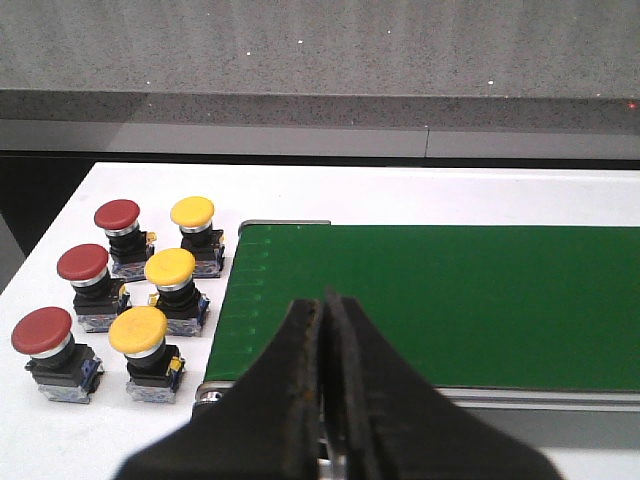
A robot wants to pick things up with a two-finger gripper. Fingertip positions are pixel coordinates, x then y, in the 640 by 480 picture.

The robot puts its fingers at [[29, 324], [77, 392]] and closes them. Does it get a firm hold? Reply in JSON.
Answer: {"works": true}

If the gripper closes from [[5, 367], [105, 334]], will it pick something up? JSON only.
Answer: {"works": true}

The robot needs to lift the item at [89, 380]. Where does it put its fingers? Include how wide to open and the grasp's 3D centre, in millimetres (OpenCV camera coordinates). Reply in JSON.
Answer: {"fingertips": [[14, 379], [96, 330]], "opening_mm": 59, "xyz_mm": [-190, 98, 356]}

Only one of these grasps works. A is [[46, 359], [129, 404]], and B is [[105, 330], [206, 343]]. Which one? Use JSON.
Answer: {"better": "B", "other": "misses"}

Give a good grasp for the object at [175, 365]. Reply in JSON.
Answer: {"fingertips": [[105, 373], [188, 334]]}

